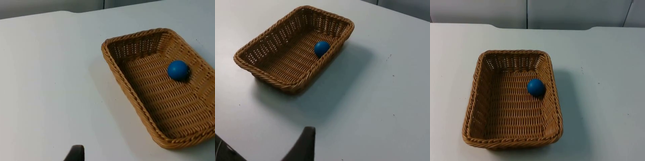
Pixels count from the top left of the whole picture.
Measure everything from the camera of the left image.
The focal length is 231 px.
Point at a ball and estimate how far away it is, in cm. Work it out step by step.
Pixel: (178, 69)
Opposite edges: (167, 70), (189, 70)
Span in pixels = 189 - 167 = 22 px
Actual span ≈ 4.9 cm
Distance = focal length · actual span / span in pixels = 231 · 4.9 / 22 = 51.5 cm
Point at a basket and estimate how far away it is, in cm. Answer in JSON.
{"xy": [132, 94], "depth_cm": 43.4}
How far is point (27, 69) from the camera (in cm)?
55.9
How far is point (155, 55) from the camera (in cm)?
58.6
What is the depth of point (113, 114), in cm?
47.7
